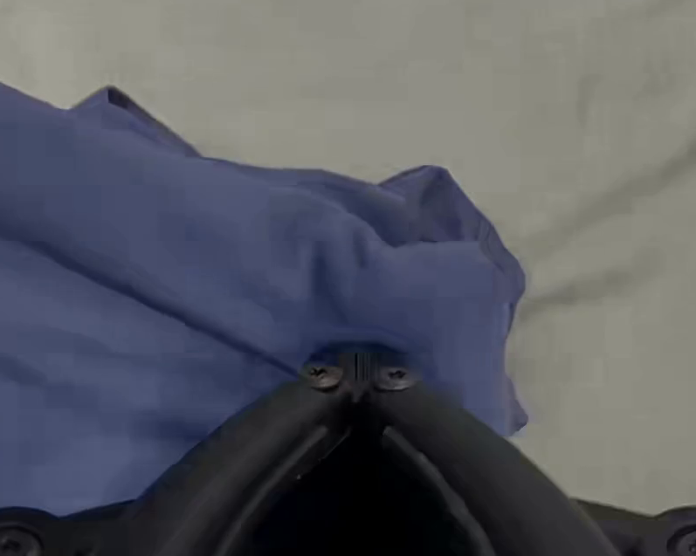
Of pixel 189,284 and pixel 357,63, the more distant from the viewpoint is pixel 357,63.
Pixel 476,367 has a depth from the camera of 10.8 cm.
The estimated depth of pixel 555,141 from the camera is 15.7 cm.
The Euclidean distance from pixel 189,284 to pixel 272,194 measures 2.8 cm.
